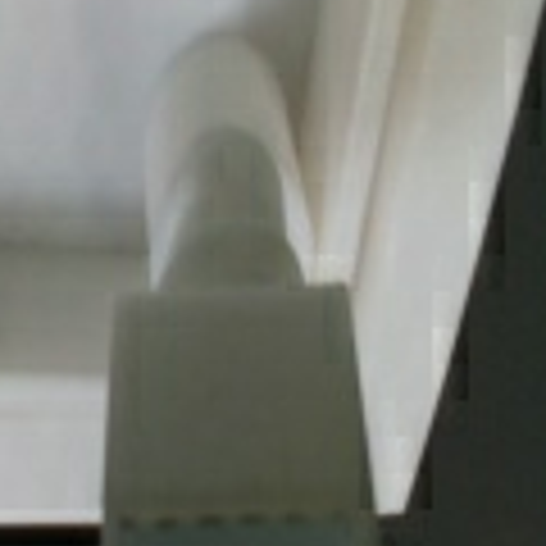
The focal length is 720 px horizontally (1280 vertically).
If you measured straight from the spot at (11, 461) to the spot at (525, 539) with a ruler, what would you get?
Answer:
0.169 m
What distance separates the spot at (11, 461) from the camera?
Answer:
0.155 m
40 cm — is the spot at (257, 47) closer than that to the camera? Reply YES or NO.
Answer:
YES
